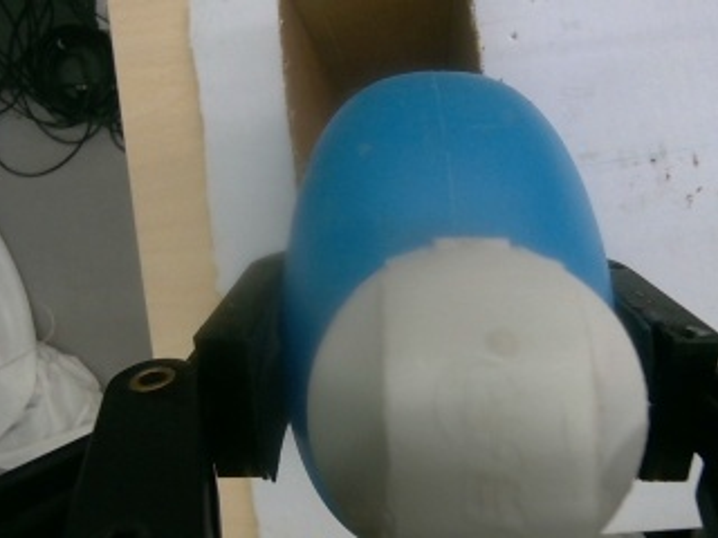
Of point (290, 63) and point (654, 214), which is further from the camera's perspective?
point (654, 214)

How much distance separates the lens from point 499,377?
0.180ft

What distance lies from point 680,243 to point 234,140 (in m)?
0.381

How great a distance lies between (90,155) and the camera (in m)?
1.198

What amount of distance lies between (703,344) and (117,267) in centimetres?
128.3

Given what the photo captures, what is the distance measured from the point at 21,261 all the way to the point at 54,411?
1.240 ft

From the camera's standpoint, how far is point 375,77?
38.3 centimetres

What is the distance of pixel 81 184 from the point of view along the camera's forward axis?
120.6cm

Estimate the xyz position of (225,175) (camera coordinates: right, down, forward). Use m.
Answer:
(-0.117, -0.082, 0.438)

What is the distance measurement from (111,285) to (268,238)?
92.3cm

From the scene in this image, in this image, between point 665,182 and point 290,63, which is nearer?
point 290,63

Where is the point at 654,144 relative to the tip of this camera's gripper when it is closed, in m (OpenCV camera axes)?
(0.217, -0.106, 0.257)

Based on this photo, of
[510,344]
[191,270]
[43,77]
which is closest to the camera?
[510,344]

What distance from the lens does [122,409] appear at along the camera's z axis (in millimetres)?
68

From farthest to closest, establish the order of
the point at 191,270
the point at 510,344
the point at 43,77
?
the point at 43,77 > the point at 191,270 > the point at 510,344

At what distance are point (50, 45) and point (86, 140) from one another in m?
0.212

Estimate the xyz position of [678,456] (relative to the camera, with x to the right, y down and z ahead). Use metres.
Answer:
(0.052, 0.031, 0.076)

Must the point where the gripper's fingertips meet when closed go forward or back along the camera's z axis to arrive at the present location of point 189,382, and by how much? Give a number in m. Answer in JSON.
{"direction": "back", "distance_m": 0.040}

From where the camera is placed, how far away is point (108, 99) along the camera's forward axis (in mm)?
1126

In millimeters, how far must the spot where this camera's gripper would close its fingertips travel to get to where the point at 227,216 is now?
356

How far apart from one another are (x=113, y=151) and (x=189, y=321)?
905 mm

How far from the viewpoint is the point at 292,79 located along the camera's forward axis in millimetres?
254

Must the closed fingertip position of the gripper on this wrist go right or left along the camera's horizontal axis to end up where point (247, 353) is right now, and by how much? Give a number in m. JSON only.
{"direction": "left", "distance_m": 0.033}

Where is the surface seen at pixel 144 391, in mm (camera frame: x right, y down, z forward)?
(-31, 18, 72)

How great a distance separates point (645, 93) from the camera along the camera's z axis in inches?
14.61

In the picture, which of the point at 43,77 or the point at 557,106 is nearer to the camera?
the point at 557,106

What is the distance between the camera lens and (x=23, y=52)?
3.792ft
